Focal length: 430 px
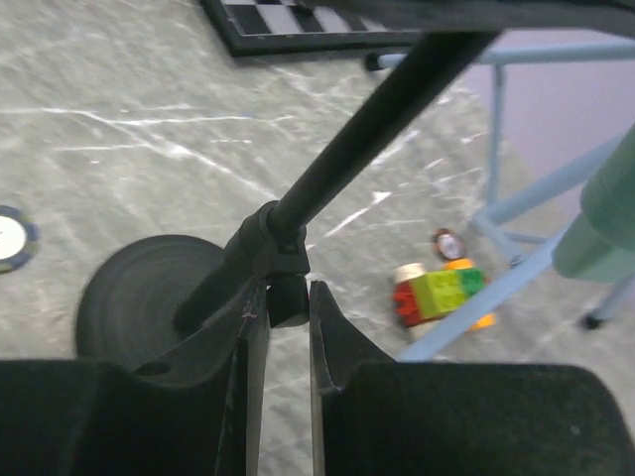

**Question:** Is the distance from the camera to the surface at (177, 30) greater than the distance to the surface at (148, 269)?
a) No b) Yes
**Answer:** b

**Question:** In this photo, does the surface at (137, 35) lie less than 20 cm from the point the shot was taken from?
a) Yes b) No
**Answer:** b

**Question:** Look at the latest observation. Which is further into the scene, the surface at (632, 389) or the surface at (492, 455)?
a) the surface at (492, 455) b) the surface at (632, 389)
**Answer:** b

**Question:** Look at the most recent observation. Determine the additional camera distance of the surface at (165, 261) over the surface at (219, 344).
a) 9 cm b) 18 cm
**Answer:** b

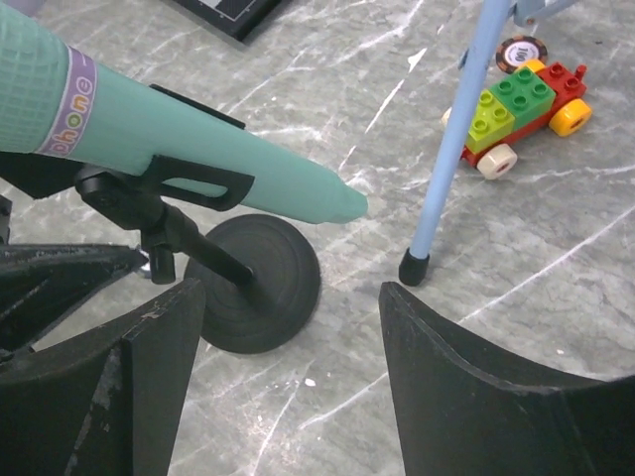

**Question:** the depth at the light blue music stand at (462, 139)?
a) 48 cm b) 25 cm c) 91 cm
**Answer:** b

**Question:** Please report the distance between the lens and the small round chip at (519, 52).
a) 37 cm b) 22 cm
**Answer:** a

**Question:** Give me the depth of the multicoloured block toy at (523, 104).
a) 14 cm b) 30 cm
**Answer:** b

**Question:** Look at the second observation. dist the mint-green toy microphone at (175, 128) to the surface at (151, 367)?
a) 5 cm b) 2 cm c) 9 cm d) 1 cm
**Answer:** c

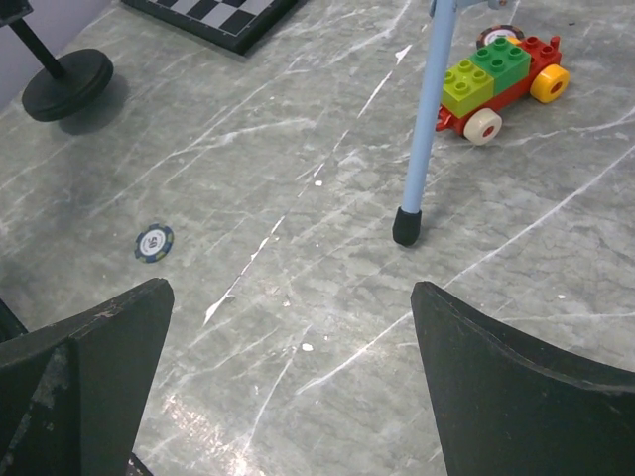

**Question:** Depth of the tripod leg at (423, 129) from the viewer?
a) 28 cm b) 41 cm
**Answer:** a

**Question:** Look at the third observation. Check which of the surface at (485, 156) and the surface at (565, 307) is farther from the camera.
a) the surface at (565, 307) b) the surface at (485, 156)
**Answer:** b

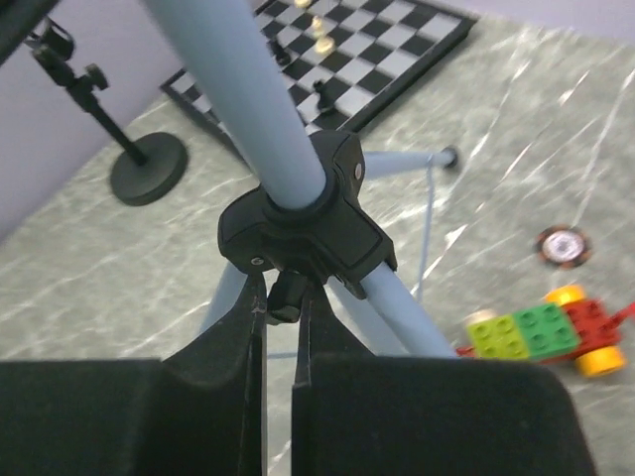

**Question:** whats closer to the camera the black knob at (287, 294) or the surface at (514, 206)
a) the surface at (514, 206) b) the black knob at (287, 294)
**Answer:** b

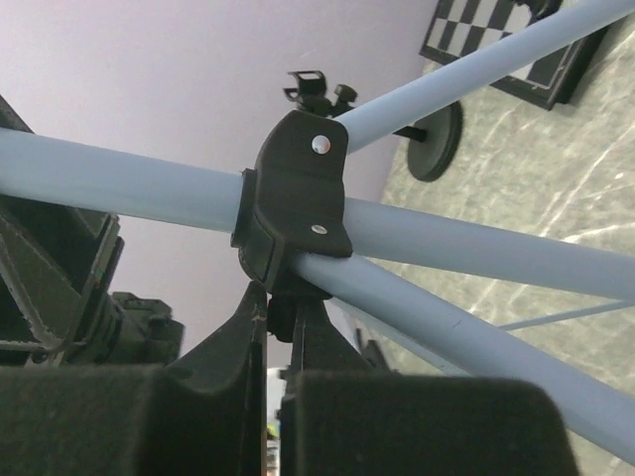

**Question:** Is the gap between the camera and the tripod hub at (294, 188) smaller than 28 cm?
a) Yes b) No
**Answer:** a

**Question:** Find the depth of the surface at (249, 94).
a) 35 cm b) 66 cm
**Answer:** b

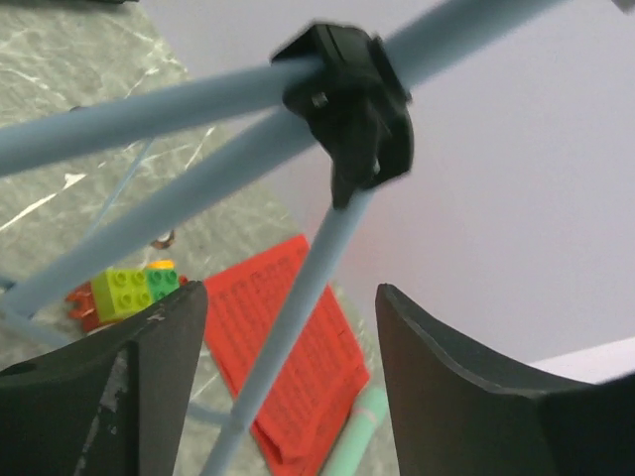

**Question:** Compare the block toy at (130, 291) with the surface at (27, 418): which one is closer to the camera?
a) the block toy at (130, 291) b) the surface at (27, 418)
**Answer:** b

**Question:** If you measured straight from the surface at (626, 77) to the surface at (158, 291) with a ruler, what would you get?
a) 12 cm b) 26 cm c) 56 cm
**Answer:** c

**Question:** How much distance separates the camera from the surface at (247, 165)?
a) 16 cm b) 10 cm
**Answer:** a

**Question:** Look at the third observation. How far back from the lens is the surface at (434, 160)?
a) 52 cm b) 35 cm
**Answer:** b

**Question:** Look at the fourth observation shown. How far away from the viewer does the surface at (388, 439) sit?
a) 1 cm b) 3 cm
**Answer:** b

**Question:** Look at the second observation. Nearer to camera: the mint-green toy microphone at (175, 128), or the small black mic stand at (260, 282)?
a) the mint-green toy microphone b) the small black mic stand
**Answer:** a

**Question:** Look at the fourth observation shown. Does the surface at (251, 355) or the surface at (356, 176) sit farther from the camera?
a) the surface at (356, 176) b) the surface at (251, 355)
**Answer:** a

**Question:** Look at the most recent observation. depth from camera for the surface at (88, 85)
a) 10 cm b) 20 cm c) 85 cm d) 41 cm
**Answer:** d

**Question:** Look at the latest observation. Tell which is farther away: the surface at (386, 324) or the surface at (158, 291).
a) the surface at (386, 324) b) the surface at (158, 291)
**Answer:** b

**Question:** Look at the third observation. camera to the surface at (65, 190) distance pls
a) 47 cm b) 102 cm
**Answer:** a

